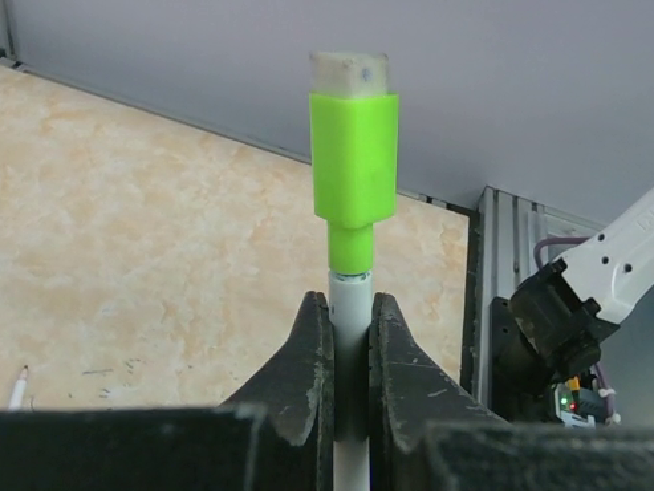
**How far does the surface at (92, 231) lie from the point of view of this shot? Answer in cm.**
62.1cm

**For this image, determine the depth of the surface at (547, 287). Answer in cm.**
51.0cm

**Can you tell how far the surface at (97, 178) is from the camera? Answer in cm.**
67.5cm

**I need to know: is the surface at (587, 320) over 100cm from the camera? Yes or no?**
no

